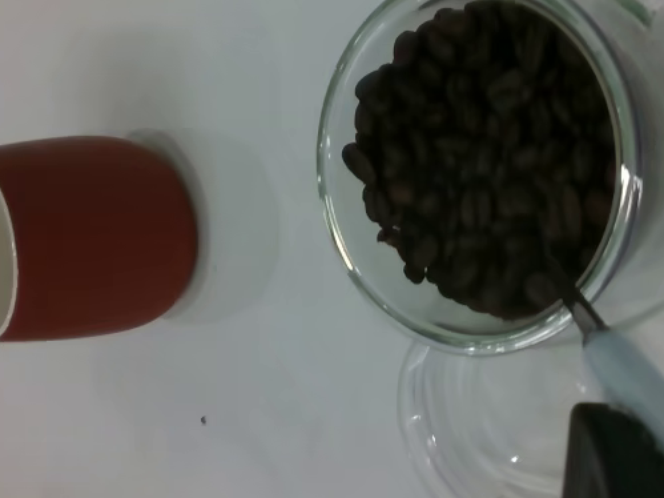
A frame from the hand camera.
Q: Can you measure the beans at column 493, row 153 to the point at column 13, row 225?
a: 208 mm
b: 143 mm
c: 99 mm
d: 303 mm
A: a: 208 mm
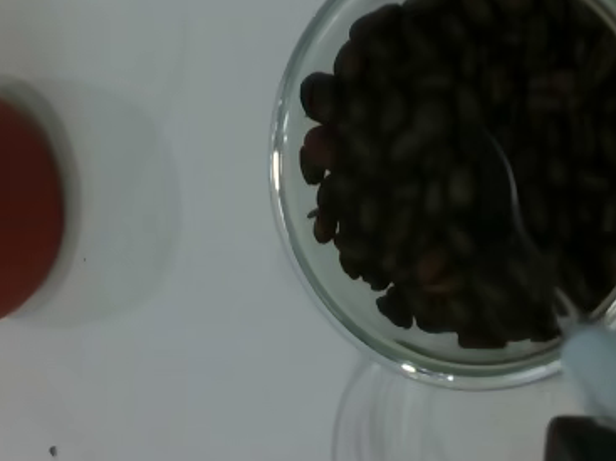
Q: Can you measure the point at column 291, row 441 to the beans at column 430, row 104?
a: 150 mm
b: 274 mm
A: a: 150 mm
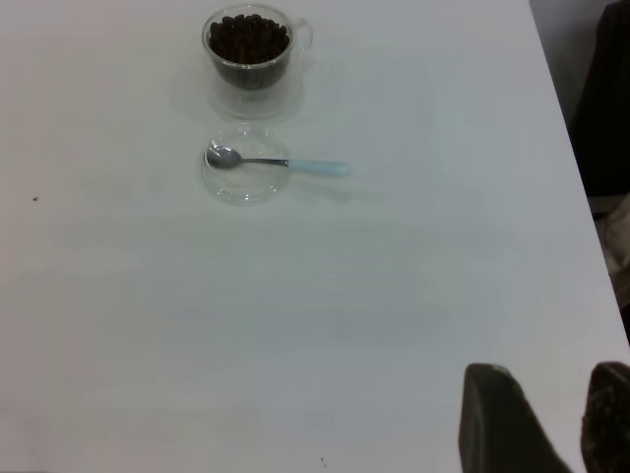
Q: Can you measure the blue spoon at column 317, row 167 to the coffee cup at column 248, row 49?
a: 229 mm
b: 127 mm
A: b: 127 mm
